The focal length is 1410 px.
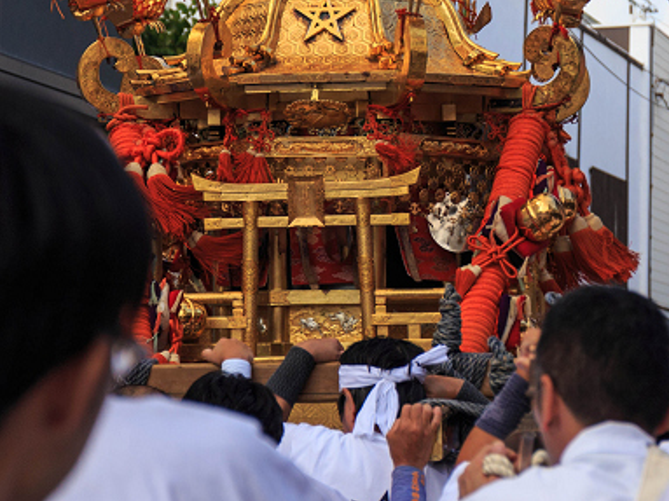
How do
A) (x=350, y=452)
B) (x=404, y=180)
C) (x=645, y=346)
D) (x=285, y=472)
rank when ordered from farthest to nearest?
(x=404, y=180)
(x=350, y=452)
(x=645, y=346)
(x=285, y=472)

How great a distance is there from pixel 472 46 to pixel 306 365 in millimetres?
2397

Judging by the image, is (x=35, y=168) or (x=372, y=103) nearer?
(x=35, y=168)

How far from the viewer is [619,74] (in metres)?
24.1

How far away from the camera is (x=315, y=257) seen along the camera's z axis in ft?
25.2

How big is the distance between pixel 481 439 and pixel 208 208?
14.6ft

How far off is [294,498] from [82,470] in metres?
0.26

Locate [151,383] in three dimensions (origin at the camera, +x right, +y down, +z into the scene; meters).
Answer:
(-0.79, 0.57, 6.26)

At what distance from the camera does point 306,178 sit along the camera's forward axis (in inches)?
292

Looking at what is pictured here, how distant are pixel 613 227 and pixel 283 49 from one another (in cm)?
1725

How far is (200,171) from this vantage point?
26.1 ft

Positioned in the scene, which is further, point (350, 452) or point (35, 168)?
point (350, 452)

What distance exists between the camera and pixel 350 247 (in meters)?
7.63

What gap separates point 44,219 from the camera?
126 centimetres

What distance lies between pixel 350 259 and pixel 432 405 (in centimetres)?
327

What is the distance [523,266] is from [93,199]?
5761mm

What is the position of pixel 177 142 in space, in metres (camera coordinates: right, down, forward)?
(-0.86, -0.60, 7.85)

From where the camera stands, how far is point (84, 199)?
1297mm

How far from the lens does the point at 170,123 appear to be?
26.8 feet

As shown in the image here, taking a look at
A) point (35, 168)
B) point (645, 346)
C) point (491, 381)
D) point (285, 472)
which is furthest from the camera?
point (491, 381)

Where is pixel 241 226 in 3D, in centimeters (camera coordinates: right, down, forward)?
(-49, -13, 764)

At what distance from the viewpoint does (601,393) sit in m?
2.63

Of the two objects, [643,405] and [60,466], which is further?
[643,405]
